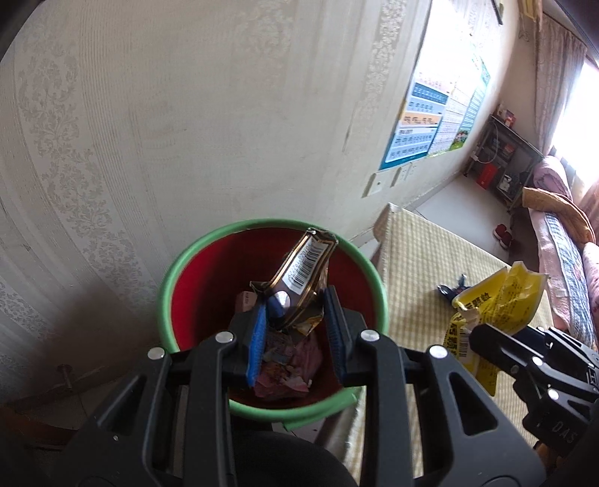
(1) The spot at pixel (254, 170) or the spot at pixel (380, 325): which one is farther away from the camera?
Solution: spot at pixel (254, 170)
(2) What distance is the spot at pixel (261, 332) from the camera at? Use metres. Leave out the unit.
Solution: 0.093
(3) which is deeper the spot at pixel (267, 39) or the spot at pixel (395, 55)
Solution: spot at pixel (395, 55)
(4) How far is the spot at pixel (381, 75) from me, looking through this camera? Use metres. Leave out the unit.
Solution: 0.362
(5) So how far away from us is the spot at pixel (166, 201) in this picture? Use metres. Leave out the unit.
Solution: 0.284
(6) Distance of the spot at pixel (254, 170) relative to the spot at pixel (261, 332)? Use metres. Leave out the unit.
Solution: 0.303
